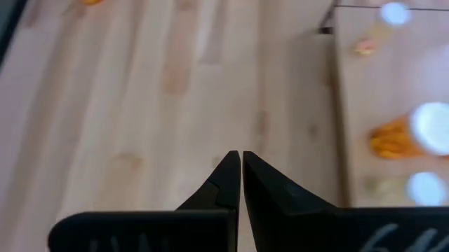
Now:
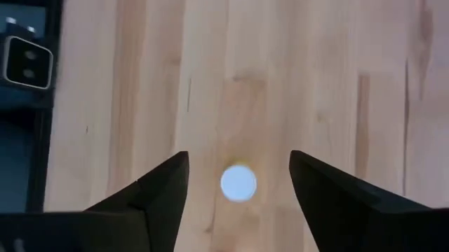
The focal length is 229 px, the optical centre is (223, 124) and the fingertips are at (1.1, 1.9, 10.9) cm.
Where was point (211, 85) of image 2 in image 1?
[100, 160]
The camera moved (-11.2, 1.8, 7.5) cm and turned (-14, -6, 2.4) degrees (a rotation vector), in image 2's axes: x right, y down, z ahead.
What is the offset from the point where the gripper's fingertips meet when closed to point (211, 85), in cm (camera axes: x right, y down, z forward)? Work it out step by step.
Same point in image 1: (100, 160)
Lens distortion: small
Without the rotation = (100, 160) rotated by (14, 6, -2.4) degrees = (131, 108)
Shift in x = 131 - 211 = -80 px
Pixels from centre = 131 - 223 = -92 px
Depth = (focal length * move right - pixels from centre * move ahead) / shift = (229 * (-11.2) - (-92) * 7.5) / (-80) = (-2564.8 - (-690)) / (-80) = -1874.8 / (-80) = 23.4 cm
Right of the camera = (x - centre x) * depth / focal length = (211 - 223) * 23.4 / 229 = -1.2 cm
Down from the camera = (y - centre y) * depth / focal length = (85 - 124) * 23.4 / 229 = -4.0 cm
From the fingertips = (right, down, depth) - fingertips = (-1.2, -4.0, 23.4) - (1.1, 1.9, 10.9) = (-2.3, -5.9, 12.5) cm
Between the fingers? no
